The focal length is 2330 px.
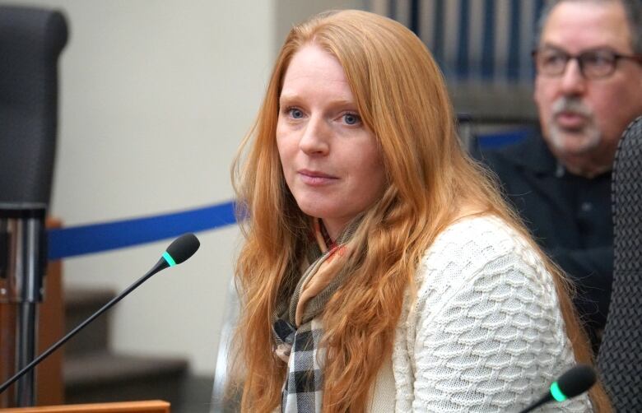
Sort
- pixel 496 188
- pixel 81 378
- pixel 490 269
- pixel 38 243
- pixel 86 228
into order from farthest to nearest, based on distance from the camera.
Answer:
pixel 81 378 > pixel 86 228 > pixel 38 243 > pixel 496 188 > pixel 490 269

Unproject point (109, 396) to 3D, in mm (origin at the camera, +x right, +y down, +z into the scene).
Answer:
(-907, 812, 9992)

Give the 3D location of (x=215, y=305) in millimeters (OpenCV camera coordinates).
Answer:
(-488, 458, 10773)

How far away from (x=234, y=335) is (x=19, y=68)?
2558 mm

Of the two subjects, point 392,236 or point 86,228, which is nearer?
point 392,236

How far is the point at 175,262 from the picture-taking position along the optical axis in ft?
13.7

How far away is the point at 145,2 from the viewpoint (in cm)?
1081

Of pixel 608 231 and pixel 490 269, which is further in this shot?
pixel 608 231

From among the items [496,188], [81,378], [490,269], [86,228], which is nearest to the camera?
[490,269]

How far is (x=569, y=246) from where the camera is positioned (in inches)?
269

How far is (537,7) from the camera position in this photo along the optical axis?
34.1 ft

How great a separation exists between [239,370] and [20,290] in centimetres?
95

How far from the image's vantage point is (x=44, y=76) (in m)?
7.29

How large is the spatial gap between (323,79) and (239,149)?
0.64 meters

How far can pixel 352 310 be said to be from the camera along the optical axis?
13.4ft

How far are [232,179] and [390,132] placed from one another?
3.23ft

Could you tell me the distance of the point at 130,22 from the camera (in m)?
10.9

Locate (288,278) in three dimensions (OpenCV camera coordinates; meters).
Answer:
(-0.07, 0.15, 4.74)

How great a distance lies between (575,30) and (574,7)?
0.33 ft

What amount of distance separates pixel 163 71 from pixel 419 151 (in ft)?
22.0

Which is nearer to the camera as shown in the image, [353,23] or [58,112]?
[353,23]

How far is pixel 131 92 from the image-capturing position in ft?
36.2

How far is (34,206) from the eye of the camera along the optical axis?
587cm
